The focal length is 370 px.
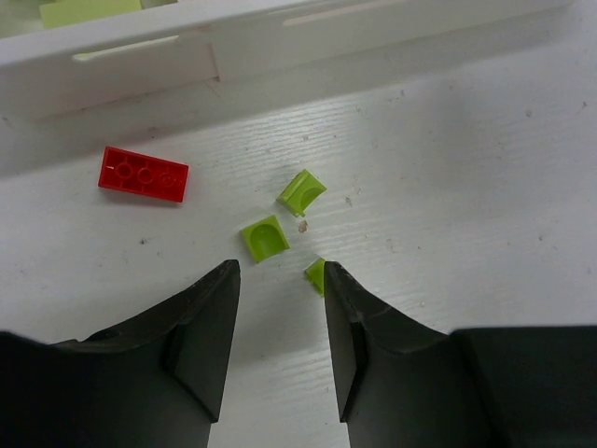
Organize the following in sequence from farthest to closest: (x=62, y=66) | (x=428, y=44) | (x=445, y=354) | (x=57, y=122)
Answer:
1. (x=428, y=44)
2. (x=57, y=122)
3. (x=62, y=66)
4. (x=445, y=354)

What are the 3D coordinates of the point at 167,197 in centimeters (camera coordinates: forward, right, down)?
(14.8, -5.4, -1.3)

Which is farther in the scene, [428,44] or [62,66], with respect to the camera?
[428,44]

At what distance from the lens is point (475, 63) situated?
0.179 meters

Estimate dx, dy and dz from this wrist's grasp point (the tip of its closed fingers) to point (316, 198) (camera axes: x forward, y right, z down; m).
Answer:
(0.019, 0.013, -0.030)

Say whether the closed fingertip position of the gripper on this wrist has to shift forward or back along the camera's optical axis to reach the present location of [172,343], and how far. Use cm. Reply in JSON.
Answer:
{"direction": "back", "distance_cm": 7.7}

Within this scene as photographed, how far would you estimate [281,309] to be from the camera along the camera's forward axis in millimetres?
167

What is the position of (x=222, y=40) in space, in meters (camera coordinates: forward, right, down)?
(0.117, -0.025, -0.061)

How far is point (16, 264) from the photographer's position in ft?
0.492

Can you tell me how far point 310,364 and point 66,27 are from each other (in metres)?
0.152

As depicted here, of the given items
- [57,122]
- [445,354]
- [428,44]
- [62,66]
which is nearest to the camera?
[445,354]

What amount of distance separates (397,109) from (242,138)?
0.075m

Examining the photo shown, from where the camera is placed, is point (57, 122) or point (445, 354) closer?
point (445, 354)

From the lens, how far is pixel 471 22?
17.0 cm

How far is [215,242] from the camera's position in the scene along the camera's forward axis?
162mm

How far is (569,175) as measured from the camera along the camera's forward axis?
188 mm

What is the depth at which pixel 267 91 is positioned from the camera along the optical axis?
0.164 metres

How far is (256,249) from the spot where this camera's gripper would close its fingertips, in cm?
1.5

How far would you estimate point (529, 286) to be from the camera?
0.186 metres

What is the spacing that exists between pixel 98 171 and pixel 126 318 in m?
0.064

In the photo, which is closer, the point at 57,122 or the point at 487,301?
the point at 57,122

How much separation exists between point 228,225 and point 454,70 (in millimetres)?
133

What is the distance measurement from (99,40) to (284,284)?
11.3cm

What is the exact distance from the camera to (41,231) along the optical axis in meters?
0.151

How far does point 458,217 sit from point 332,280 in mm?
93

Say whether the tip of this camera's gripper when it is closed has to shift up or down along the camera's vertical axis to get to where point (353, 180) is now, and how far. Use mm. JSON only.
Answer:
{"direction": "up", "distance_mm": 39}

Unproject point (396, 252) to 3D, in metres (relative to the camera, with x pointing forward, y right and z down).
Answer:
(0.175, 0.046, 0.011)
